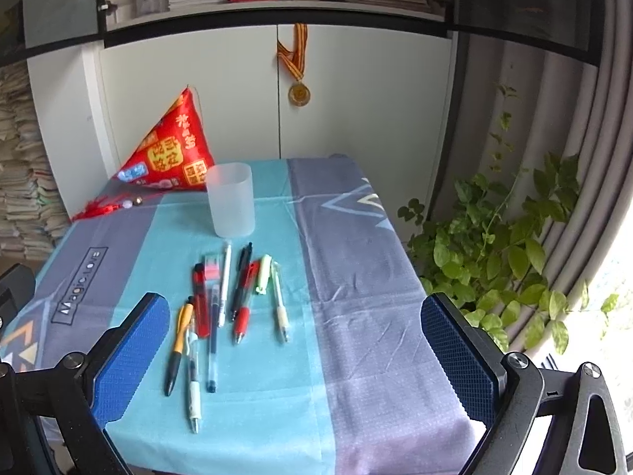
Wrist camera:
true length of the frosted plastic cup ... 116mm
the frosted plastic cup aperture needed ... 64mm
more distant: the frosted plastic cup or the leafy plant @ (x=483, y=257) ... The leafy plant
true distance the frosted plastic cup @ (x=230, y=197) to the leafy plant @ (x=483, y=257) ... 553mm
